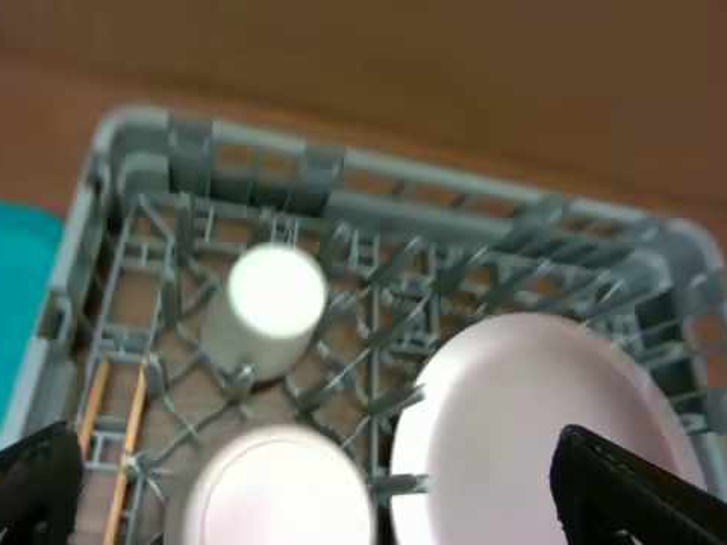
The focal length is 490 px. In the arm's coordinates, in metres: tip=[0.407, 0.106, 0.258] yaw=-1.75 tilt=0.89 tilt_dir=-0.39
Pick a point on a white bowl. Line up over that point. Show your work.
White bowl: at (273, 492)
Spot straight below the gripper: (230, 479)
Offset right in the image: about 0.022 m
Offset up in the image: about -0.005 m
Image right, in the arm's axes = (cos(yaw), sin(yaw)) = (cos(-1.75), sin(-1.75)) = (-0.178, -0.984)
Image up, in the arm's axes = (-sin(yaw), cos(yaw)) = (0.984, -0.178)
Move = offset right * image right + offset up * image up = 0.022 * (-0.178, -0.984) + (-0.005) * (0.984, -0.178) = (-0.009, -0.021) m
Goal = tip + move = (0.407, 0.106) + (-0.009, -0.021) = (0.398, 0.085) m
Distance to move = sqrt((-0.009)^2 + (-0.021)^2) = 0.023 m
Lined up before the move (within 0.02 m)? 0.023 >= 0.02, so no
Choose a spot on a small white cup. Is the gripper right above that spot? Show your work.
Small white cup: at (276, 295)
Spot straight below the gripper: (230, 479)
Offset right in the image: about 0.015 m
Offset up in the image: about 0.094 m
Image right, in the arm's axes = (cos(yaw), sin(yaw)) = (cos(-1.75), sin(-1.75)) = (-0.178, -0.984)
Image up, in the arm's axes = (-sin(yaw), cos(yaw)) = (0.984, -0.178)
Move = offset right * image right + offset up * image up = 0.015 * (-0.178, -0.984) + 0.094 * (0.984, -0.178) = (0.090, -0.031) m
Goal = tip + move = (0.407, 0.106) + (0.090, -0.031) = (0.497, 0.075) m
Distance to move = sqrt(0.090^2 + (-0.031)^2) = 0.095 m
Lined up (within 0.02 m)? 0.095 >= 0.02, so no
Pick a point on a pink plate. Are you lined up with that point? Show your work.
Pink plate: at (547, 424)
Spot straight below the gripper: (230, 479)
Offset right in the image: about 0.168 m
Offset up in the image: about 0.029 m
Image right, in the arm's axes = (cos(yaw), sin(yaw)) = (cos(-1.75), sin(-1.75)) = (-0.178, -0.984)
Image up, in the arm's axes = (-sin(yaw), cos(yaw)) = (0.984, -0.178)
Move = offset right * image right + offset up * image up = 0.168 * (-0.178, -0.984) + 0.029 * (0.984, -0.178) = (-0.001, -0.170) m
Goal = tip + move = (0.407, 0.106) + (-0.001, -0.170) = (0.406, -0.064) m
Distance to move = sqrt((-0.001)^2 + (-0.170)^2) = 0.170 m
Lined up (within 0.02 m)? 0.170 >= 0.02, so no
